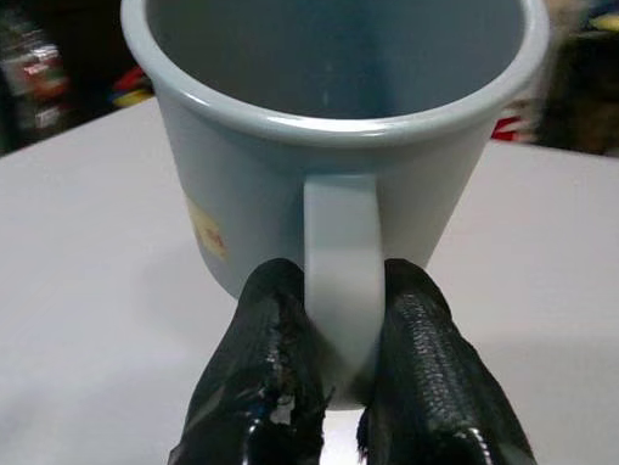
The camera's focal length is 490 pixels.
> Distance between the pale grey-blue enamel mug at [333, 172] and the point at [341, 341] please
A. 13 mm
B. 28 mm
B. 28 mm
> Distance between the point at [401, 190] and the point at [242, 298] please
A. 25 mm
B. 18 mm
C. 36 mm
D. 13 mm
C. 36 mm
> Distance between the point at [321, 404] and the point at [127, 16] please
A. 79 mm
B. 216 mm
C. 131 mm
D. 355 mm
A. 79 mm
> Distance between the point at [410, 177] and the point at [343, 255] please
22 mm.
> Depth estimate for the point at [242, 298], please.
A. 79 mm
B. 20 mm
C. 40 mm
D. 157 mm
A. 79 mm
